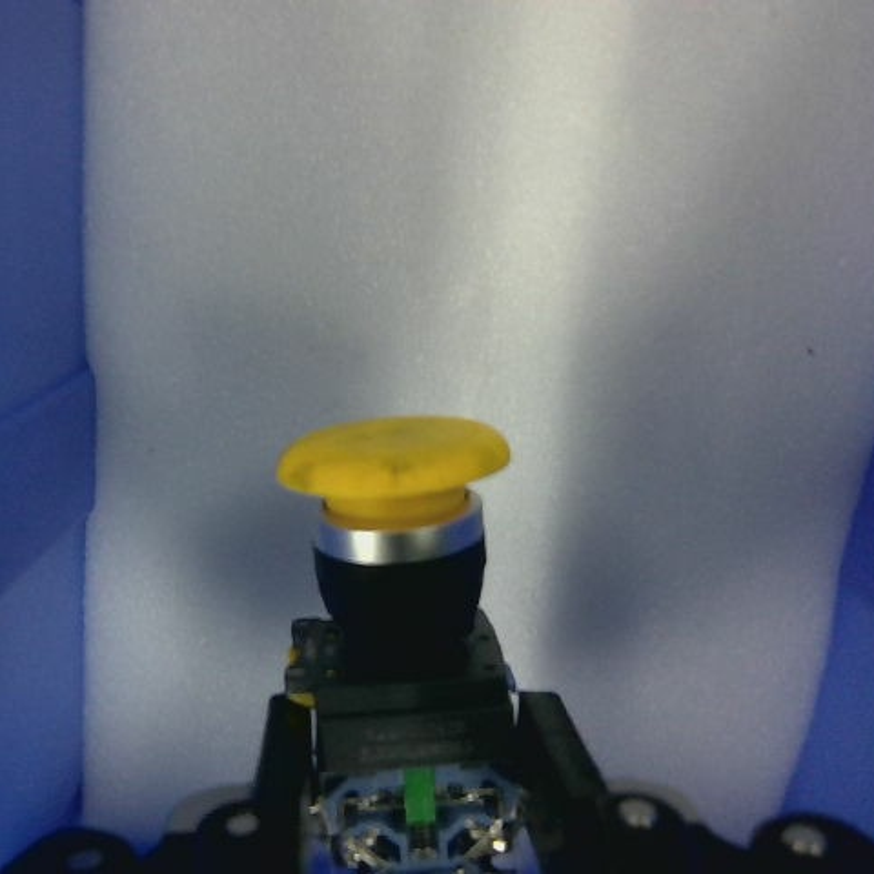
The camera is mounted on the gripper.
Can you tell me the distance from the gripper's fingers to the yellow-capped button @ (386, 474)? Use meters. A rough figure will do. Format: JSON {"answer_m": 0.06}
